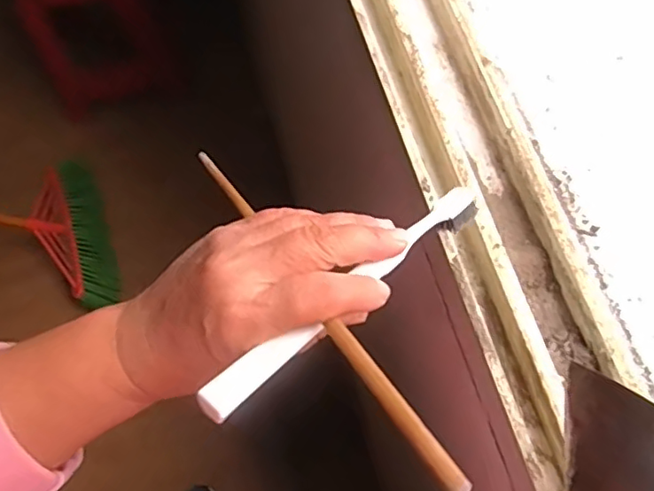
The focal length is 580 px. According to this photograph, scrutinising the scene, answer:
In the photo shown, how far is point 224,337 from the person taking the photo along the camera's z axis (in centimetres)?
24.2

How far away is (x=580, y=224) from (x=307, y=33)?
1211 millimetres

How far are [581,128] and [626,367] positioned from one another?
0.542ft

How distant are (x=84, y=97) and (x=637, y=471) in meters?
1.409

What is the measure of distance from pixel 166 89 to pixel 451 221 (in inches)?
52.41

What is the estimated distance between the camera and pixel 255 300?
0.241 meters

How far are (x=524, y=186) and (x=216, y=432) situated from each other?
1.019 m

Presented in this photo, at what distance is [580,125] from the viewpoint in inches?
15.70

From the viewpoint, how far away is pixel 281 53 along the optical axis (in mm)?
1511

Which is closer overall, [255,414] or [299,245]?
[299,245]

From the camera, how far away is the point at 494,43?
1.385 ft

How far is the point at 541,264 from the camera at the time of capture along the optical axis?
14.46 inches

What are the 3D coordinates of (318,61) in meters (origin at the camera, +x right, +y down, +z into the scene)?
(-0.021, -0.462, 1.459)

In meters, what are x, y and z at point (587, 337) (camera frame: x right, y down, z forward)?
(0.156, 0.055, 0.348)

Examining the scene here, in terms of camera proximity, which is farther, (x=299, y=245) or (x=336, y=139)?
(x=336, y=139)

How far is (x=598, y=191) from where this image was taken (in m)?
0.379

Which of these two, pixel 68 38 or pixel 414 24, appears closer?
pixel 414 24

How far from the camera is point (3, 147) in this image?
53.56 inches

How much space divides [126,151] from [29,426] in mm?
1340

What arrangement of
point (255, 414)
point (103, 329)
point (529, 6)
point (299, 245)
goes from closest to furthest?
point (299, 245) → point (103, 329) → point (529, 6) → point (255, 414)

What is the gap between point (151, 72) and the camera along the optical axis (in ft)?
4.769

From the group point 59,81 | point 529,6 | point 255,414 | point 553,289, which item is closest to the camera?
point 553,289

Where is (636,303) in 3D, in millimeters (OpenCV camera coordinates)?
(188, 35, 353)
